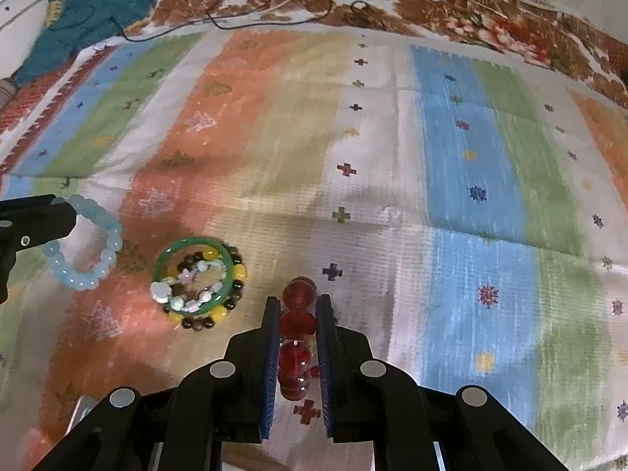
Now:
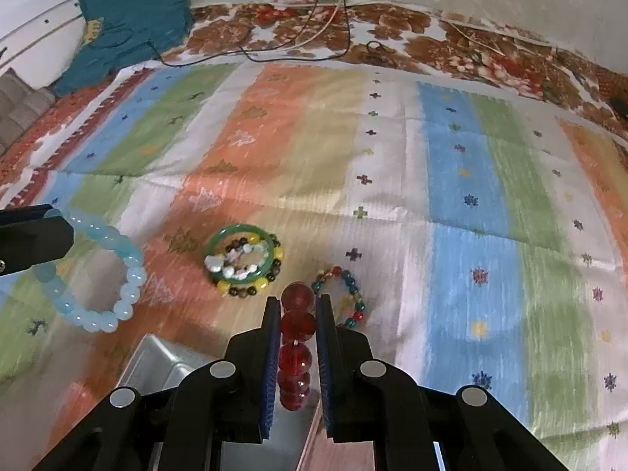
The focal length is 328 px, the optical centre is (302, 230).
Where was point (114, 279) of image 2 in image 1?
[59, 307]
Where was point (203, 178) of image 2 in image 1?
[153, 176]
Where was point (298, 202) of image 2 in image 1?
[265, 202]
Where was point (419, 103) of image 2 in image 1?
[413, 69]
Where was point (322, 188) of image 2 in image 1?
[294, 182]
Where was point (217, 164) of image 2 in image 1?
[172, 156]
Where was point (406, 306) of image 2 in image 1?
[397, 338]
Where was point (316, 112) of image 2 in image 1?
[290, 85]
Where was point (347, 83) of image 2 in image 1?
[328, 48]
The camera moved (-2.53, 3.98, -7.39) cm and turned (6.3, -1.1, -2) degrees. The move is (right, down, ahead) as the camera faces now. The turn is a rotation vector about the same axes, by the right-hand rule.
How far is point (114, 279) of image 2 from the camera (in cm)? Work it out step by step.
Same point in image 1: (59, 307)
Lens distortion: too large to triangulate
Depth by eye ≈ 31.6 cm
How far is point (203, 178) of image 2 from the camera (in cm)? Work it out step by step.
Same point in image 1: (153, 176)
Lens distortion: too large to triangulate
Depth by eye ≈ 41.9 cm
